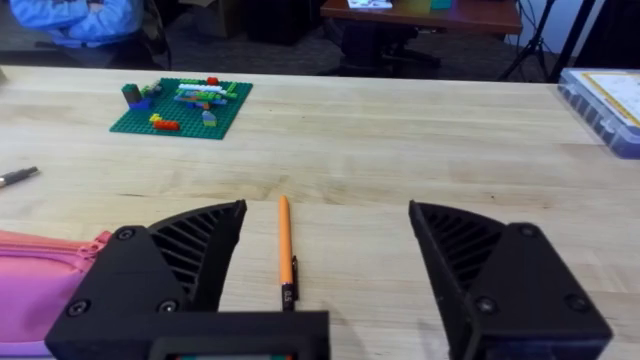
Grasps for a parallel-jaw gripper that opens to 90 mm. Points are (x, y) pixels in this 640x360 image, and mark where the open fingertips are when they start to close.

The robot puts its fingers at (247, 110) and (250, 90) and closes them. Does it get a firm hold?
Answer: No

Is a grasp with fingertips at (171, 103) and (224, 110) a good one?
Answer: Yes

